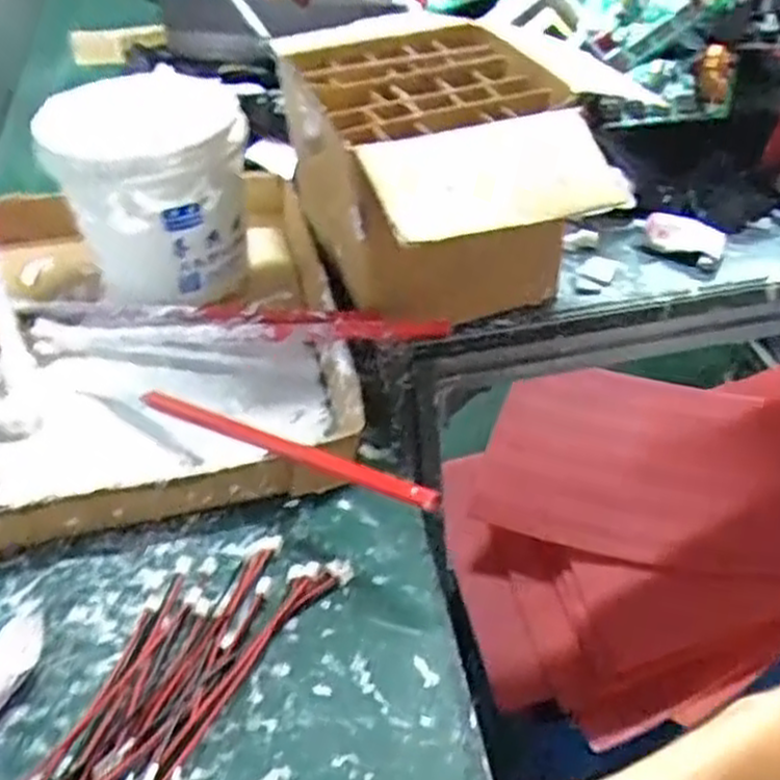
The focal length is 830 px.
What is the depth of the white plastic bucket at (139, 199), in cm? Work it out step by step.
Opposite edges: (163, 65), (163, 304)
Actual span ≈ 16.3 cm
Apparent span = 304 − 65 = 239 px
Distance = focal length × actual span ÷ apparent span = 830 × 16.3 ÷ 239 = 56.6 cm
